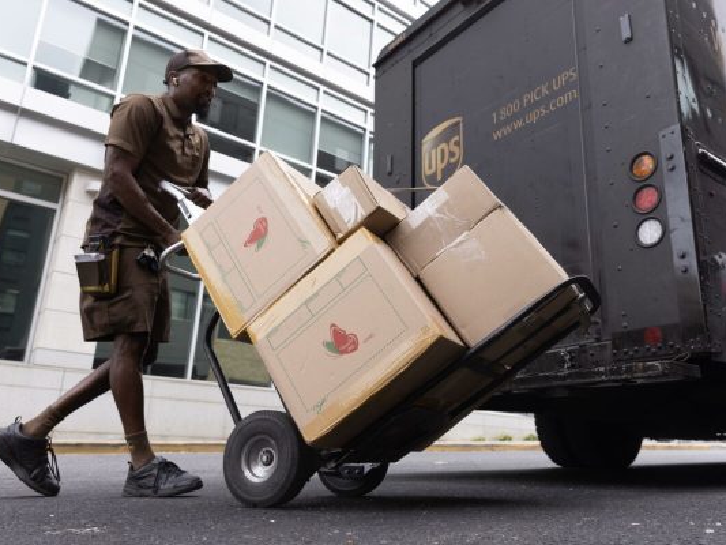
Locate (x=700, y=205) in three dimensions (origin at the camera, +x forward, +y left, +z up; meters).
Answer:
(2.59, -1.42, 0.28)

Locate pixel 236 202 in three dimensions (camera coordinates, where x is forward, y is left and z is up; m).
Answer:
(2.34, 0.47, 0.26)

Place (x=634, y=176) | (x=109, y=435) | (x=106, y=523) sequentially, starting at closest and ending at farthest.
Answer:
(x=106, y=523) → (x=634, y=176) → (x=109, y=435)

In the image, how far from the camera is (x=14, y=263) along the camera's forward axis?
8.39 meters

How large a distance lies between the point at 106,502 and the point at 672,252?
242 cm

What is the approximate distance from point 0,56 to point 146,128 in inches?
292

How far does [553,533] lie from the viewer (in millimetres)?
1787

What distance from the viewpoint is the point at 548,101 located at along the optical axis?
10.5 feet

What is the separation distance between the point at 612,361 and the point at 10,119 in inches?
327

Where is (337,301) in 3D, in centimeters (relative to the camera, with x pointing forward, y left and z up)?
(202, 8, -9)

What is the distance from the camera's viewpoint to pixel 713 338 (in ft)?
8.03

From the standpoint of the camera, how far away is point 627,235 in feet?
8.93

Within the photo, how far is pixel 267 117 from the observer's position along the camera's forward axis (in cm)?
1125

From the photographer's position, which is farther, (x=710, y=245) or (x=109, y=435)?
(x=109, y=435)

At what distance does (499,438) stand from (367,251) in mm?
11011

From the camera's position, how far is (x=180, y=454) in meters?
7.18

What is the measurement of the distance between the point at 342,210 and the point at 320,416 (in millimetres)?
684

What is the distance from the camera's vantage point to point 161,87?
10180 mm

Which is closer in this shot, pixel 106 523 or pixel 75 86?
pixel 106 523

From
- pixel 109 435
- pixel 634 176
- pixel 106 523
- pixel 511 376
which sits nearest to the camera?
pixel 106 523

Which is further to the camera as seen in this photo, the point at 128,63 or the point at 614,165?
the point at 128,63

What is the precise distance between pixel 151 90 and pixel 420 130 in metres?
7.21

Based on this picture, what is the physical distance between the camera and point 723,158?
2857 millimetres
